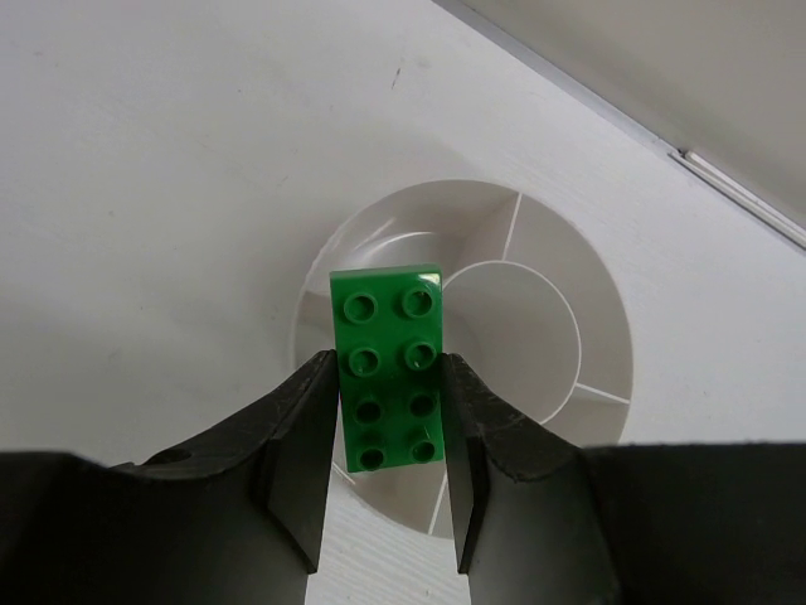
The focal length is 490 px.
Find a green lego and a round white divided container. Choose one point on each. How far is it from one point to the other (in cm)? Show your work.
Green lego: at (387, 309), depth ≈ 14.0 cm
Round white divided container: at (535, 318), depth ≈ 19.9 cm
Offset across the image ≈ 5.8 cm
Depth offset = 19.9 − 14.0 = 5.9 cm
Straight-line distance = √(offset across the image² + depth offset²) = √(5.8² + 5.9²) = 8.3 cm
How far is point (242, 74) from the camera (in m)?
0.289
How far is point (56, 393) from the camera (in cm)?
24.0
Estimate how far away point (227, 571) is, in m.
0.064
